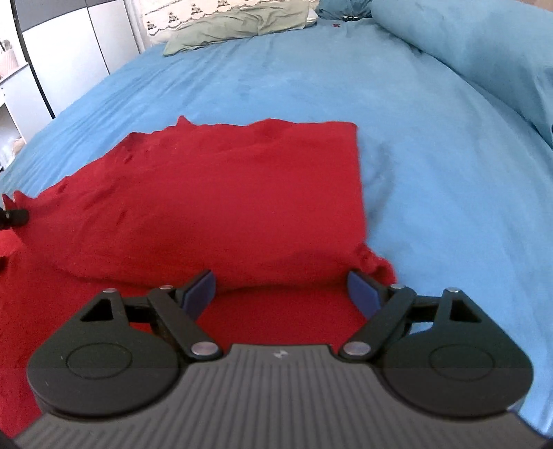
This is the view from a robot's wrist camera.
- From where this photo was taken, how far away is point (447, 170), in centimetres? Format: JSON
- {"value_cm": 18.1}
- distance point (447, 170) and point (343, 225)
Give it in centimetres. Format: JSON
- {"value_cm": 12.3}
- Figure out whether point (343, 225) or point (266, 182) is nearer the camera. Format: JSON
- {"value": "point (343, 225)"}
